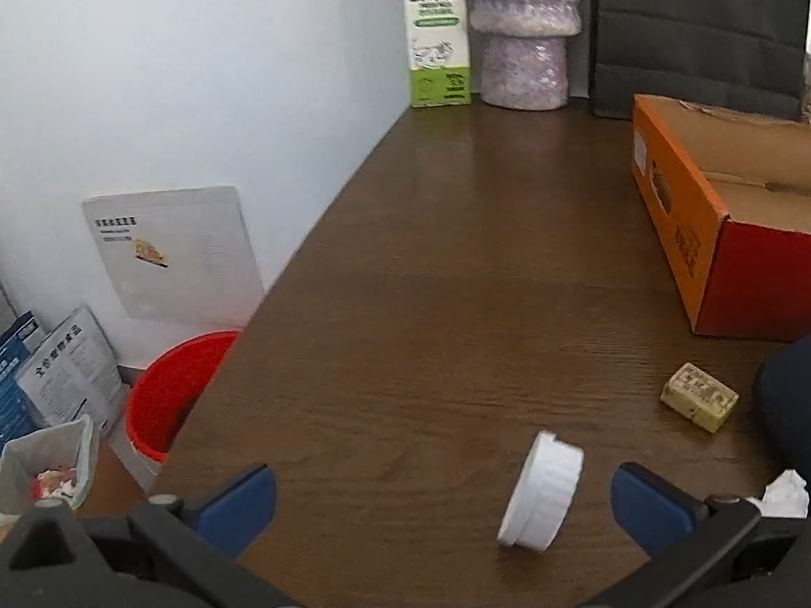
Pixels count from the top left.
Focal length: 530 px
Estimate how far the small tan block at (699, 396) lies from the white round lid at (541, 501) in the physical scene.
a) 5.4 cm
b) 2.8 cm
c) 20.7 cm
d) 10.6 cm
d
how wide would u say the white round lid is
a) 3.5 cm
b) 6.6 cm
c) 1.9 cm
c
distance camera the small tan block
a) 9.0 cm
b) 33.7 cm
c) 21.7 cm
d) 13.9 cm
c
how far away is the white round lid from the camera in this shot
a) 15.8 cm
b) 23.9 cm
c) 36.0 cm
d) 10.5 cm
a
